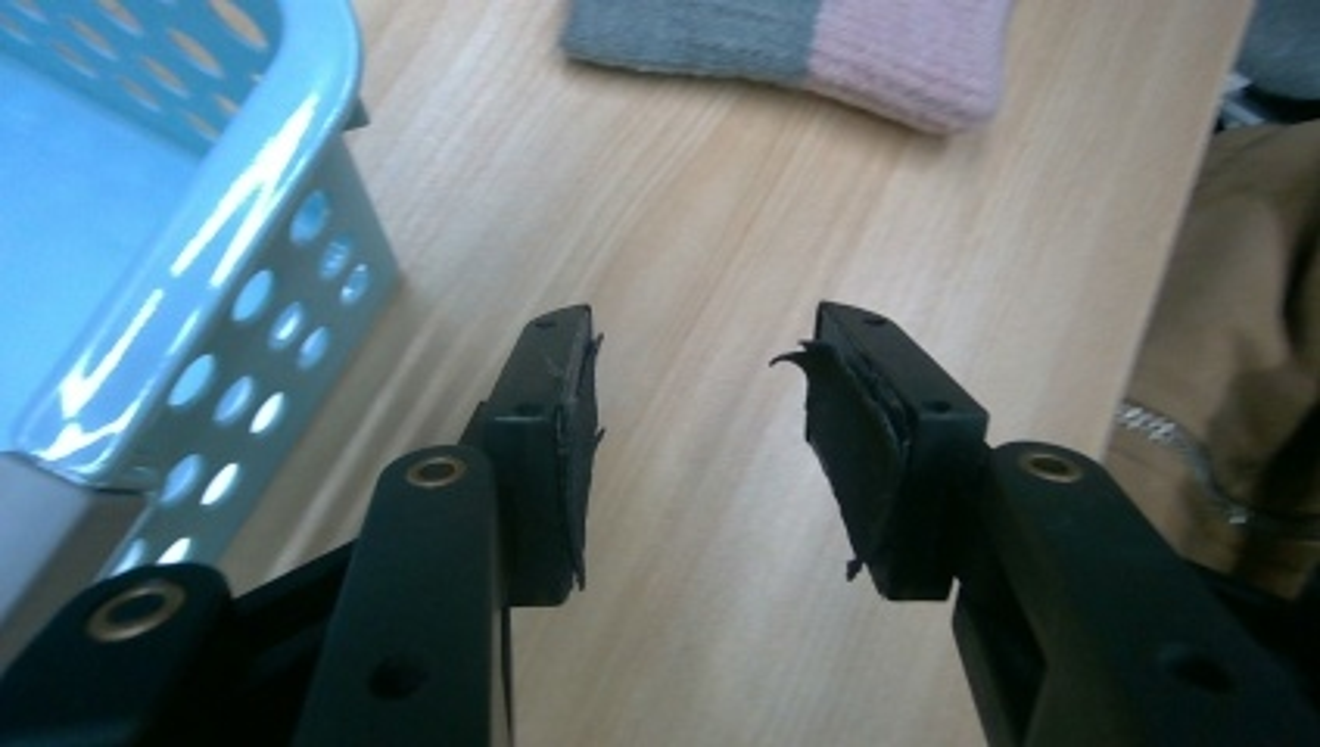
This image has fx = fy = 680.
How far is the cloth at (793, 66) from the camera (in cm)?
19.4
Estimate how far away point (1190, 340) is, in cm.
19.7
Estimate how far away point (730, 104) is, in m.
0.186
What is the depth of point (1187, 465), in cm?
18.8
